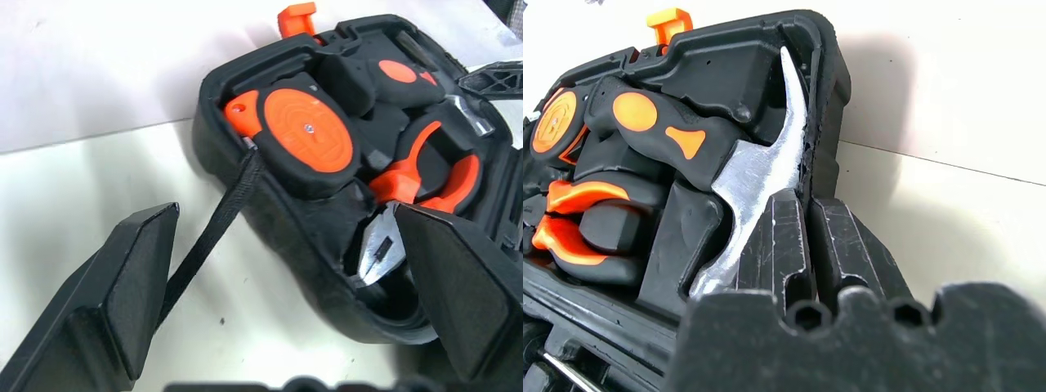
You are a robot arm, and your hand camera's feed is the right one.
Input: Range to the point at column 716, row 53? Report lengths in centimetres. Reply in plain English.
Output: The point at column 716, row 53 is at a depth of 14.8 centimetres.
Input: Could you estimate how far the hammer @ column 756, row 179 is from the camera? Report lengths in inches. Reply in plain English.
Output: Measured from the camera, the hammer @ column 756, row 179 is 4.9 inches away.
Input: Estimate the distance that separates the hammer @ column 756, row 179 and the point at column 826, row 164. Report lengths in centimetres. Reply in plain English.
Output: distance from the hammer @ column 756, row 179 to the point at column 826, row 164 is roughly 2.8 centimetres
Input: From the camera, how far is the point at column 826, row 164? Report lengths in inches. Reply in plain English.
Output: The point at column 826, row 164 lies at roughly 5.0 inches from the camera.
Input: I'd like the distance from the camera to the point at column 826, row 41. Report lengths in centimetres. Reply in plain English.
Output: The camera is separated from the point at column 826, row 41 by 12.2 centimetres.
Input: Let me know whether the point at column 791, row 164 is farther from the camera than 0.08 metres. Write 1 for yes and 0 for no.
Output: 1
